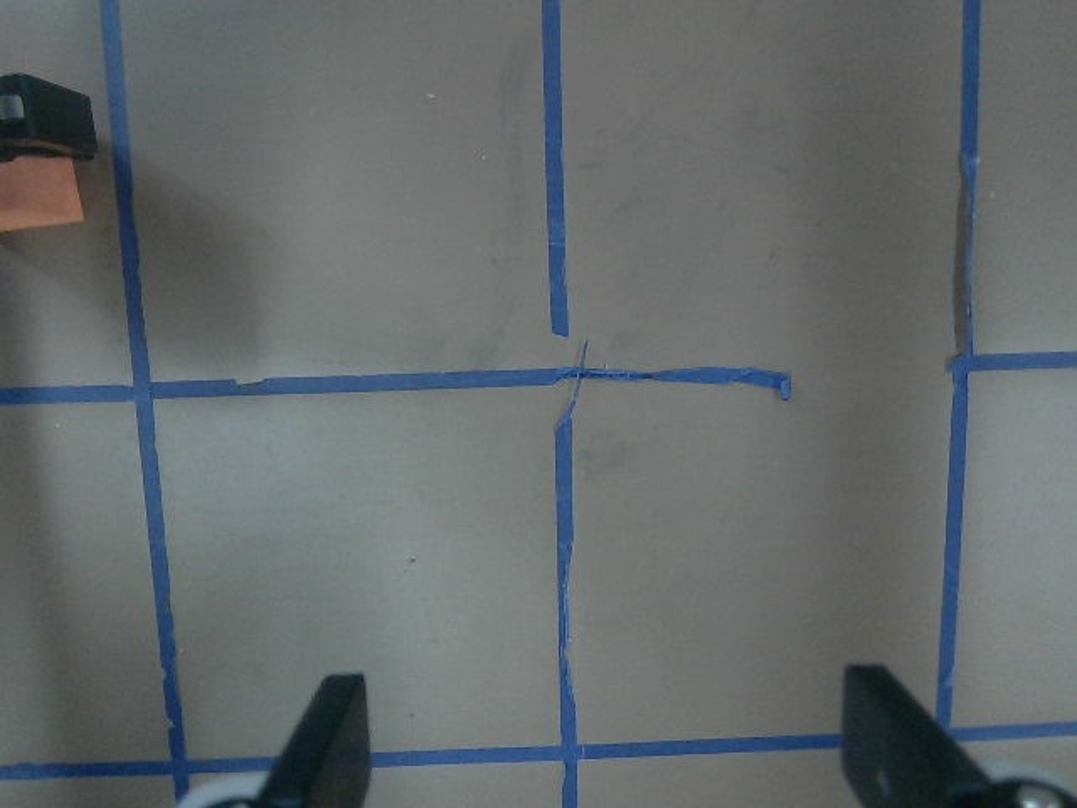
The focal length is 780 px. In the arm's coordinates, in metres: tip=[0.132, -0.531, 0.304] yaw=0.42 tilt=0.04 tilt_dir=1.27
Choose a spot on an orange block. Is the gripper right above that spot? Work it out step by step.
Orange block: at (39, 189)
Where the gripper would land: (552, 467)
Offset right in the image ~ -0.277 m
Offset up in the image ~ 0.165 m
Image right, in the arm's axes = (cos(yaw), sin(yaw)) = (cos(0.42), sin(0.42)) = (0.913, 0.408)
Image up, in the arm's axes = (-sin(yaw), cos(yaw)) = (-0.408, 0.913)
Move = offset right * image right + offset up * image up = -0.277 * (0.913, 0.408) + 0.165 * (-0.408, 0.913) = (-0.320, 0.038) m
Target = tip + move = (0.132, -0.531) + (-0.320, 0.038) = (-0.188, -0.493) m
Length of the move = sqrt((-0.320)**2 + 0.038**2) = 0.322 m
Lined up (within 0.02 m)? 0.322 >= 0.02, so no
